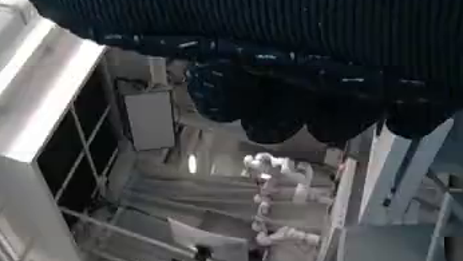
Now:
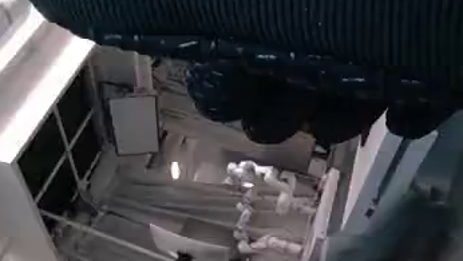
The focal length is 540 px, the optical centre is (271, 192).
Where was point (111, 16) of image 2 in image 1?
on the gripper
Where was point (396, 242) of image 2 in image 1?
moved
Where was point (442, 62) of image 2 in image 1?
on the gripper
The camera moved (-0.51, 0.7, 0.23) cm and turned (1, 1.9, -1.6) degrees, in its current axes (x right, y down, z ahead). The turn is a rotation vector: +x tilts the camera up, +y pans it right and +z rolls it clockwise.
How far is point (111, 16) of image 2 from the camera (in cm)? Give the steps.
In image 1: it moves with the camera, so can't triangulate
Estimated depth ~ 10.0 cm
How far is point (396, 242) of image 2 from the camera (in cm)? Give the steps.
In image 1: it moved, so can't triangulate
Estimated depth ~ 21.8 cm
